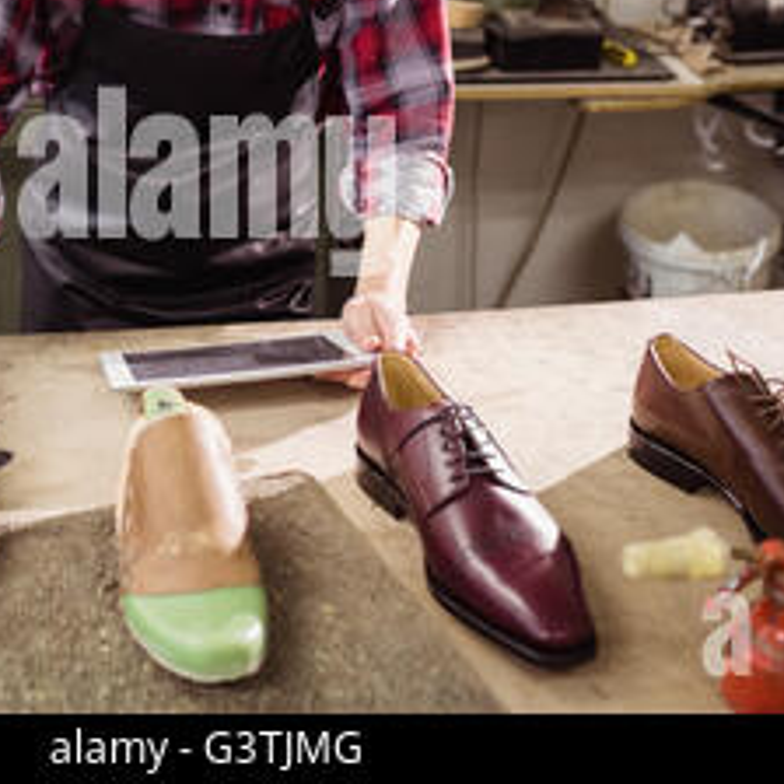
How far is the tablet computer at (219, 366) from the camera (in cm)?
164.6
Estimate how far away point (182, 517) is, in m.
1.22
